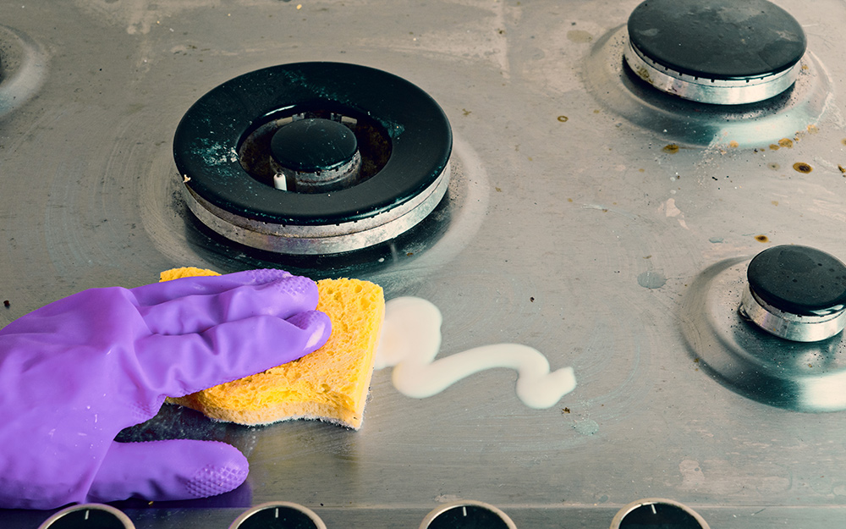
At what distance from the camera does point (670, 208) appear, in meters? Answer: 0.581
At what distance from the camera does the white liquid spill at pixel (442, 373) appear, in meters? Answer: 0.503
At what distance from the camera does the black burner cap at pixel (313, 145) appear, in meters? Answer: 0.566
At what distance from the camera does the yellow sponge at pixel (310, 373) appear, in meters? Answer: 0.476
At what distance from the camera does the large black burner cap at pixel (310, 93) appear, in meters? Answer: 0.611
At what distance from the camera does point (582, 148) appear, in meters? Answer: 0.623
